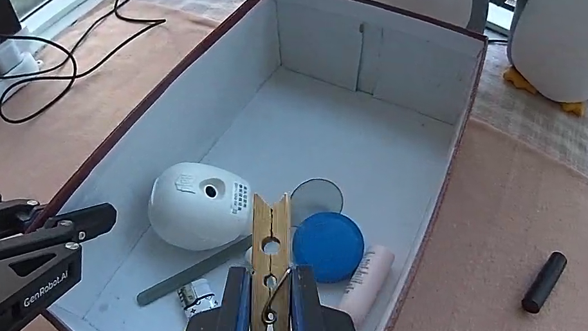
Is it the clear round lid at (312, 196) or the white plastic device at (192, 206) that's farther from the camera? the clear round lid
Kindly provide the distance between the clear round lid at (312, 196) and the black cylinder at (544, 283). approximately 19.0 cm
